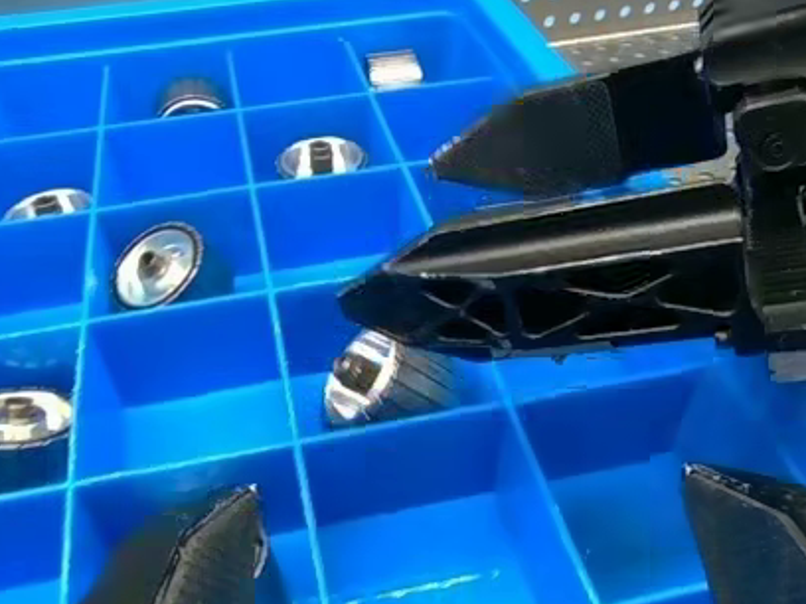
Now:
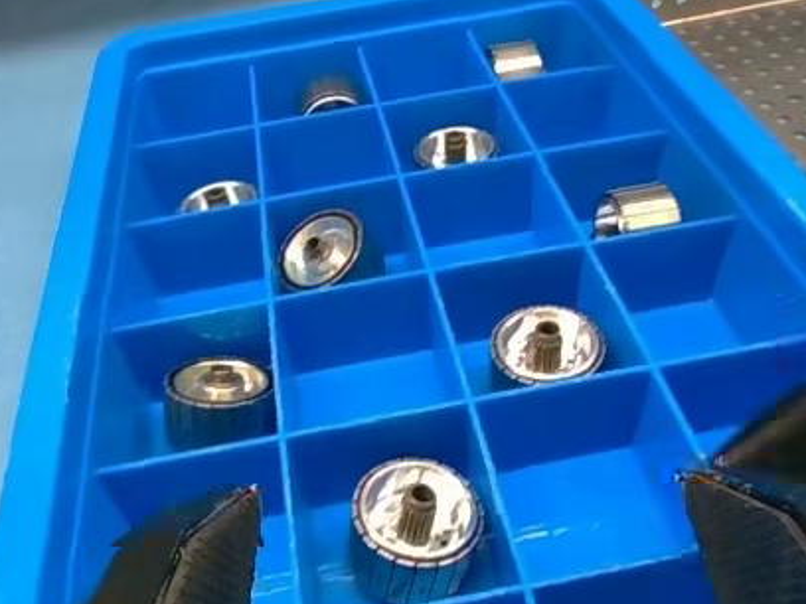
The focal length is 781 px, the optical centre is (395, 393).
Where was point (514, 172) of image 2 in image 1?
[379, 185]
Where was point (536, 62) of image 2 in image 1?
[415, 72]
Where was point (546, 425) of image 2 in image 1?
[390, 467]
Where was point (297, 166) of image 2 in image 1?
[143, 173]
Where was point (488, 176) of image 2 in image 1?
[351, 189]
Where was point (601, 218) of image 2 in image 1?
hidden
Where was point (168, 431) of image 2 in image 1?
out of view
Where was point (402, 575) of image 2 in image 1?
out of view
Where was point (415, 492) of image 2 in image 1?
hidden
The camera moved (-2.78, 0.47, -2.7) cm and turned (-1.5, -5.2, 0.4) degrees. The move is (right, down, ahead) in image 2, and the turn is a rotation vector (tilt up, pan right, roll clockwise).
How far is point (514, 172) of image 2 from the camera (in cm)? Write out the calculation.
Match in image 1: (379, 185)
Lens distortion: small
Corrected for the turn = (379, 185) rotated by (1.5, 5.2, -0.4) degrees = (449, 162)
Disparity in x = 449 − 514 = -65 px
Pixels from centre = 449 − 395 = 54 px
Depth = (focal length × move right − pixels from centre × move ahead) ÷ disparity = (781 × (-2.78) − 54 × (-2.7)) ÷ (-65) = (-2171.18 − (-145.8)) ÷ (-65) = -2025.38 ÷ (-65) = 31.2 cm
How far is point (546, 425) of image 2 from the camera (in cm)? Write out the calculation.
Match in image 1: (390, 467)
Lens distortion: small
Corrected for the turn = (390, 467) rotated by (1.5, 5.2, -0.4) degrees = (461, 446)
Disparity in x = 461 − 546 = -85 px
Pixels from centre = 461 − 395 = 66 px
Depth = (focal length × move right − pixels from centre × move ahead) ÷ disparity = (781 × (-2.78) − 66 × (-2.7)) ÷ (-85) = (-2171.18 − (-178.2)) ÷ (-85) = -1992.98 ÷ (-85) = 23.4 cm
